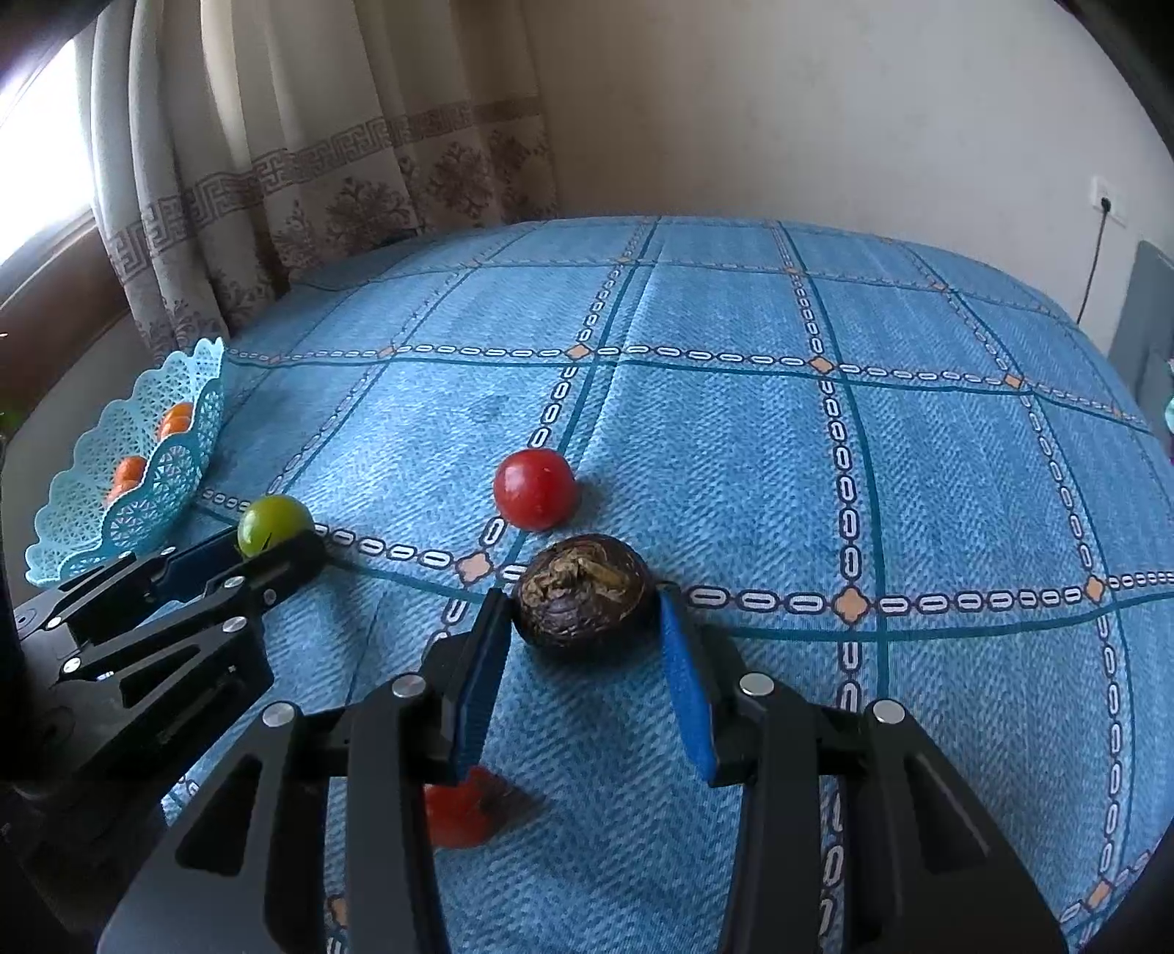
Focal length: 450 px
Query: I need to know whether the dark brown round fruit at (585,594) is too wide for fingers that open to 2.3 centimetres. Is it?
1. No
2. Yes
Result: 2
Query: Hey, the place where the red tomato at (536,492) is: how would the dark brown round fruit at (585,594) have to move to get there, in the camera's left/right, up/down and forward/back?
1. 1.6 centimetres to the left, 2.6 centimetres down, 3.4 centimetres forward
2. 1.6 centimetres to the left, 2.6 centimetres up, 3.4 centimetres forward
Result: 2
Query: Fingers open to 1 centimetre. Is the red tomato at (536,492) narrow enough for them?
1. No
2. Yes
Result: 1
